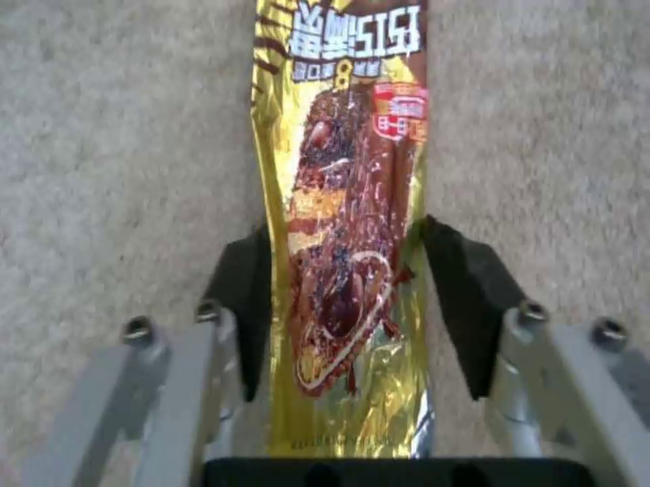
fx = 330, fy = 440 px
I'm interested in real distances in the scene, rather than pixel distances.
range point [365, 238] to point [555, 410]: 0.07 metres
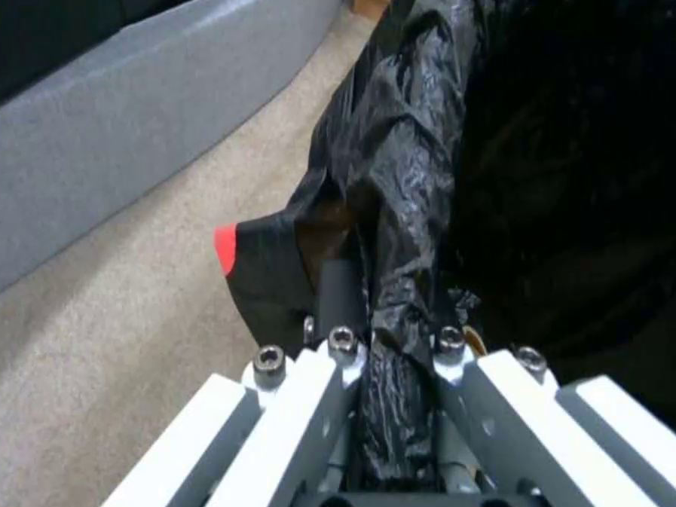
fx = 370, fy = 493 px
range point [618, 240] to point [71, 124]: 0.55 metres
